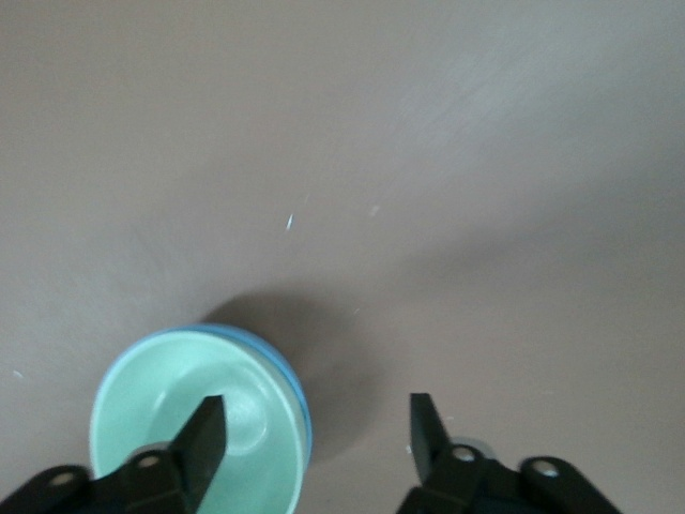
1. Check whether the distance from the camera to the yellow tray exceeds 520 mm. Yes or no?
not in frame
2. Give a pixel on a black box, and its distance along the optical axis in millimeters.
black box not found
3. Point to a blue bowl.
(297, 390)
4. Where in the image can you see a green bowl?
(248, 456)
